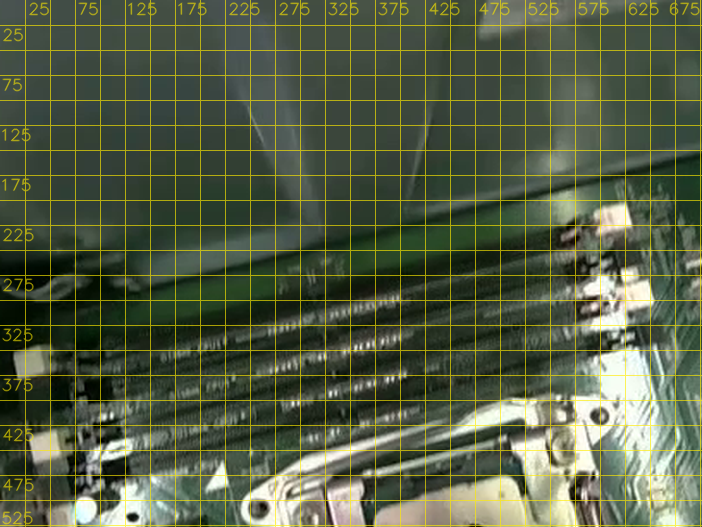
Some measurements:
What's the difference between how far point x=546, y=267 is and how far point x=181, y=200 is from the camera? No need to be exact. 54 millimeters
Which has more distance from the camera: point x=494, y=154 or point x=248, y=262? Point x=248, y=262
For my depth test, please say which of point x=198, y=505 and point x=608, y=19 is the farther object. Point x=198, y=505
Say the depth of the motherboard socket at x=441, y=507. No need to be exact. 171 millimeters
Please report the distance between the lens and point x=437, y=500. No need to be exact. 172 millimeters
